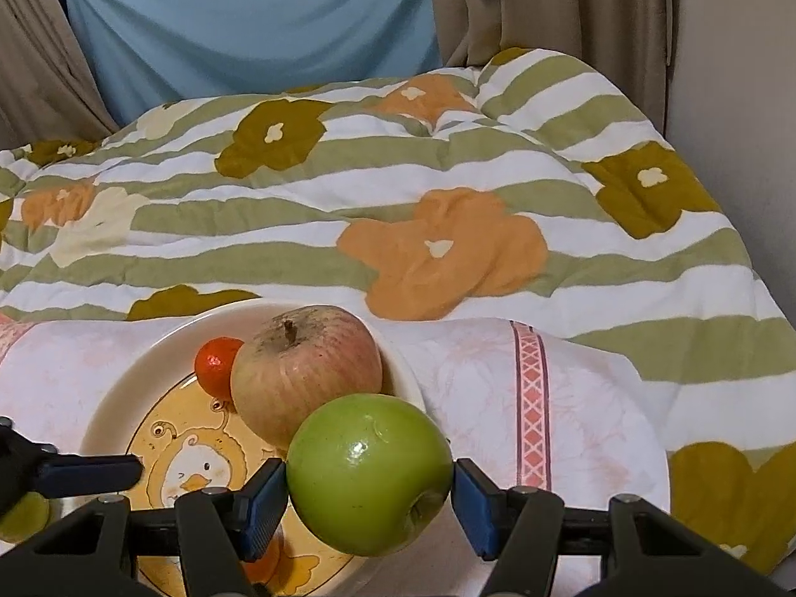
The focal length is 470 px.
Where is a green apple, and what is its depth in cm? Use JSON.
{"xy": [371, 468], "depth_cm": 11.6}
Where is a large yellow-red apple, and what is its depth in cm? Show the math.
Position in the image: (311, 356)
Opposite edges: (236, 410), (367, 329)
Apparent size = sqrt((367 - 236)^2 + (410 - 329)^2) = 154 px
Real size ≈ 7.1 cm
Depth = focal length * real size / apparent size = 470 * 7.1 / 154 = 21.7 cm
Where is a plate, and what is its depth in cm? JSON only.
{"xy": [191, 442], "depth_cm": 25.9}
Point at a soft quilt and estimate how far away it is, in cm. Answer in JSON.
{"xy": [511, 190], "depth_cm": 62.2}
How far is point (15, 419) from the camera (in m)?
0.307
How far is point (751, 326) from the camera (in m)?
0.386
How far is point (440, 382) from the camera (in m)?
0.261
